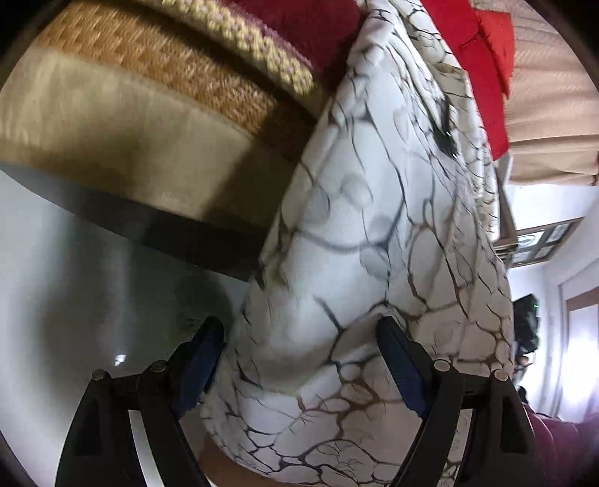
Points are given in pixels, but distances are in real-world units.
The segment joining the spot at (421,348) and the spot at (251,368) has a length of 6.8 cm.
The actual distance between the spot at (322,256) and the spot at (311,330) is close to 2.6 cm.
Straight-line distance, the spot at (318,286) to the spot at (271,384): 4.3 cm.
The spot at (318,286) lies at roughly 7.5 cm from the camera.
